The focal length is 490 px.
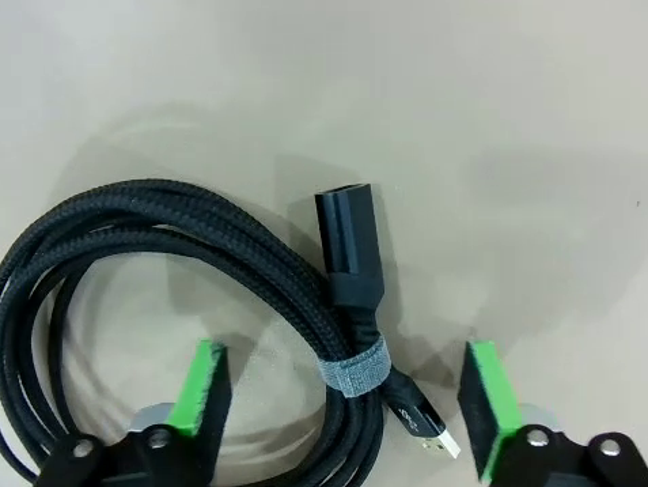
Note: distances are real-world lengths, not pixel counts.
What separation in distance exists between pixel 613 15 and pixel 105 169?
0.155m

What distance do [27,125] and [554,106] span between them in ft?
0.512

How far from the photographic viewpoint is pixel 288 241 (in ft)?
0.451

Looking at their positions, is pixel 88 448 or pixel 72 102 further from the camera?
pixel 72 102

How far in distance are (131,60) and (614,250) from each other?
0.155 m

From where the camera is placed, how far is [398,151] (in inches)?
5.07

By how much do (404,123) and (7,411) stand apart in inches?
6.33

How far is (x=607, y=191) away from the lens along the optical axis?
129mm

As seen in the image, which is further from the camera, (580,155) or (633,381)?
(633,381)

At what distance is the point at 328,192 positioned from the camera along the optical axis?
0.399ft

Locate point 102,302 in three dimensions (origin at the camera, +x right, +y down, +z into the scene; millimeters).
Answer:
(-72, 19, 147)

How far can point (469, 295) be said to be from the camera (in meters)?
0.141

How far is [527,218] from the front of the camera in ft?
0.436

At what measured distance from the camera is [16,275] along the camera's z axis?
0.122 meters

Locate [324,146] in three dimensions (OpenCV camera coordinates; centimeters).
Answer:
(0.0, -2.6, 12.9)

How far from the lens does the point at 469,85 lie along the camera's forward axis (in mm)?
122

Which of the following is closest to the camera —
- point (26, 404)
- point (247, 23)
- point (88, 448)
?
point (88, 448)
